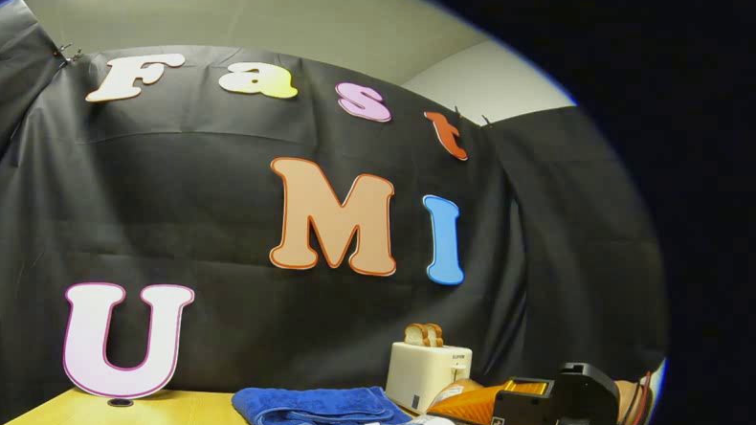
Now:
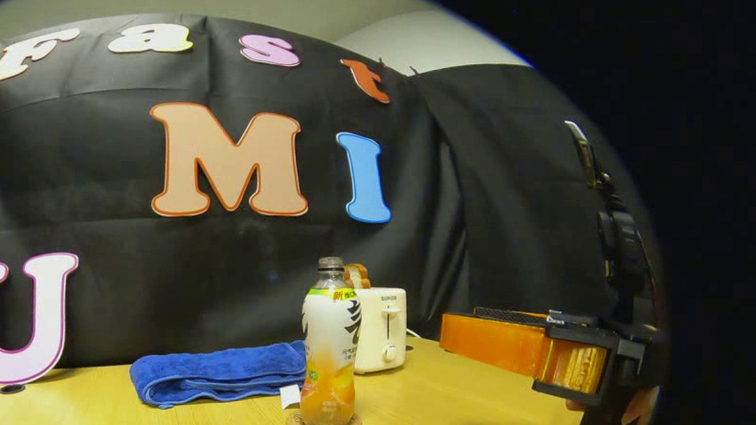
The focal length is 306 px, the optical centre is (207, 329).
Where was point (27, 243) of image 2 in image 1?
[145, 271]
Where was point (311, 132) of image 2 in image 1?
[402, 194]
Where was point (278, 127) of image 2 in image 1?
[376, 190]
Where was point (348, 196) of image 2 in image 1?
[430, 258]
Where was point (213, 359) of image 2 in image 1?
[307, 396]
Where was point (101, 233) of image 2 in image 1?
[218, 273]
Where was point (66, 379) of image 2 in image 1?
[173, 399]
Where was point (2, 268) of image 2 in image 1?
[119, 291]
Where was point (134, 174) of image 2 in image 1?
[251, 222]
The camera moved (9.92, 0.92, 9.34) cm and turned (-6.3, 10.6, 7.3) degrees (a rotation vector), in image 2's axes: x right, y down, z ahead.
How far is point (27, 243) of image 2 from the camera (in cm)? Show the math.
Match in image 1: (145, 271)
Lens distortion: too large to triangulate
Depth by eye: about 56.5 cm
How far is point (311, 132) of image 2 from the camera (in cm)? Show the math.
Match in image 1: (402, 194)
Lens distortion: too large to triangulate
Depth by eye: about 62.2 cm
